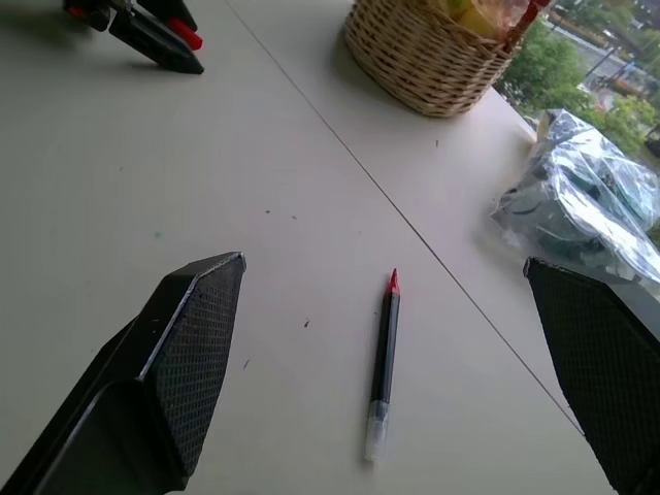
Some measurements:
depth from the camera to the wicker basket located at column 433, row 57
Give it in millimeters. 450 millimeters
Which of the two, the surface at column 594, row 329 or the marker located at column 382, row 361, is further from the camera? the marker located at column 382, row 361
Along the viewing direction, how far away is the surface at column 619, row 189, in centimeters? 45.7 centimeters
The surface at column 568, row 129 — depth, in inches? 20.2 inches
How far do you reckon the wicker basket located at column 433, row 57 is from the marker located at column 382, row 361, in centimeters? 34.7 centimeters
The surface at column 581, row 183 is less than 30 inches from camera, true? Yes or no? yes
